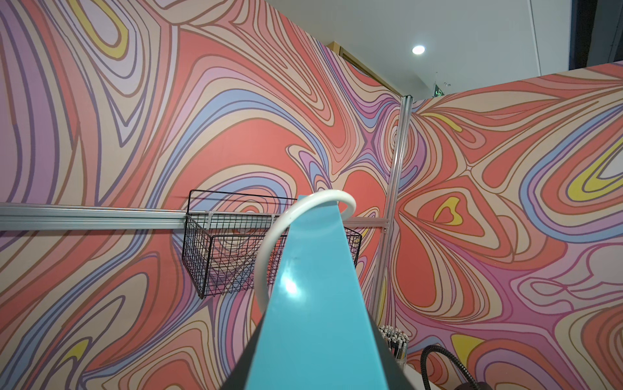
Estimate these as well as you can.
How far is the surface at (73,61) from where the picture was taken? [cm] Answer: 32.8 cm
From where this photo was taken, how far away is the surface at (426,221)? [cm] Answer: 83.9 cm
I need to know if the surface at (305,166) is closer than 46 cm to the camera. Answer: nope
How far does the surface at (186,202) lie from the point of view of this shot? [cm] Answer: 46.0 cm
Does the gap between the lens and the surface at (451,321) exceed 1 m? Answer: nope
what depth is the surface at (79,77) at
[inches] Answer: 13.2 in
